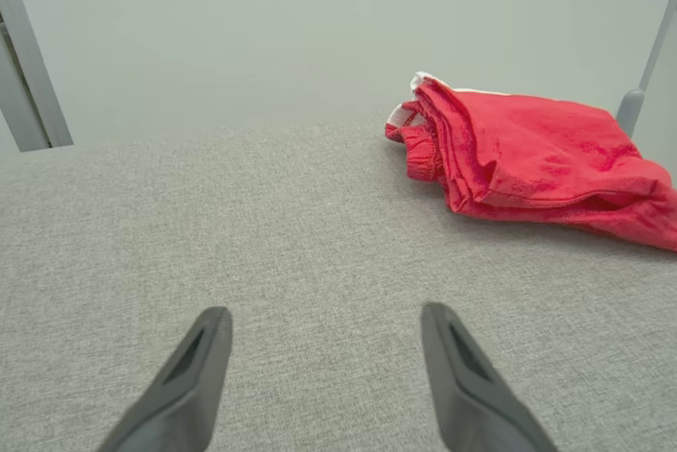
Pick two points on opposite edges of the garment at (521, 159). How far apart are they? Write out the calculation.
Actual size ≈ 17.8 cm
Endpoints: (385, 132), (673, 189)
Size in the image = √((673 − 385)² + (189 − 132)²) = 294 px
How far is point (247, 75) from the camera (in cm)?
68.0
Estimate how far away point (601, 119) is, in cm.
31.7
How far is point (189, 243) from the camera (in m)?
0.267
